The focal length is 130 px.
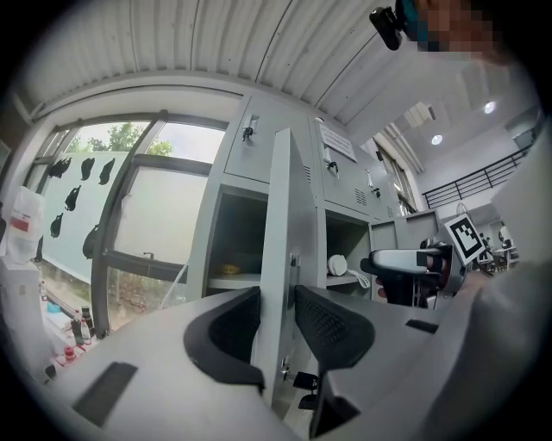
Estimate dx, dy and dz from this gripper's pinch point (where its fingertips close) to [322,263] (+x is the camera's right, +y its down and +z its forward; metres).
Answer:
(0.116, 0.056, 0.210)

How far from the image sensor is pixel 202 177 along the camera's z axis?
1.009 meters

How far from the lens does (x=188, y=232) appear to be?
0.875 meters

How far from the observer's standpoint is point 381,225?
419mm

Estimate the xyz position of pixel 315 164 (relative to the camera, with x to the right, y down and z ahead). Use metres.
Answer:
(0.137, -0.191, 0.411)

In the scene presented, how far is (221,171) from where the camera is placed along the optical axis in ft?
0.925

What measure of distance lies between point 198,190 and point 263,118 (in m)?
0.838

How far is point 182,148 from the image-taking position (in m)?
1.009

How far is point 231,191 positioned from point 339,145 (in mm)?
540

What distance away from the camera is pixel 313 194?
37.0 centimetres

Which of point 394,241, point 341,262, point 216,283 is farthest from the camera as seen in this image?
point 341,262

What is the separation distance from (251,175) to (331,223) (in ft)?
1.281

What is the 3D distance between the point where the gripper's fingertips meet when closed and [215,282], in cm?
20.1

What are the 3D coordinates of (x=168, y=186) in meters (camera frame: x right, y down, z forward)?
(-0.868, -0.285, 0.880)

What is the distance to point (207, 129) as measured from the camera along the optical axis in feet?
3.829

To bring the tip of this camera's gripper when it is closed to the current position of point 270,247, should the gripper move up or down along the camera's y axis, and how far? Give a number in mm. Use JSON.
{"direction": "up", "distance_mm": 32}

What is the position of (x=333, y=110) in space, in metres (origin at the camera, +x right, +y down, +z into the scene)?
(0.725, -1.369, 1.245)

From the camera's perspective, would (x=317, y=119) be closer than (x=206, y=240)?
No

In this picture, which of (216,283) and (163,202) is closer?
(216,283)

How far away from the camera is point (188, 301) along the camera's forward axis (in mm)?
191

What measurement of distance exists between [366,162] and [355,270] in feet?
1.893

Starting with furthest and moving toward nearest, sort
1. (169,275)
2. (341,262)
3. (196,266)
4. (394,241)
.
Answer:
(169,275), (341,262), (394,241), (196,266)

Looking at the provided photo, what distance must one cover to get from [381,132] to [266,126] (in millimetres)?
4725

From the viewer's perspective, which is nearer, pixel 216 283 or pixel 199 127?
pixel 216 283

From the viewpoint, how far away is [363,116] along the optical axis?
1122 mm

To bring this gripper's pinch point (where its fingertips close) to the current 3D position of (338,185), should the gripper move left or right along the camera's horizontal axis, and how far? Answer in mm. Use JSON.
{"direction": "right", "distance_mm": 221}

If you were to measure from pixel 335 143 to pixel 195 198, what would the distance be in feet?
3.387
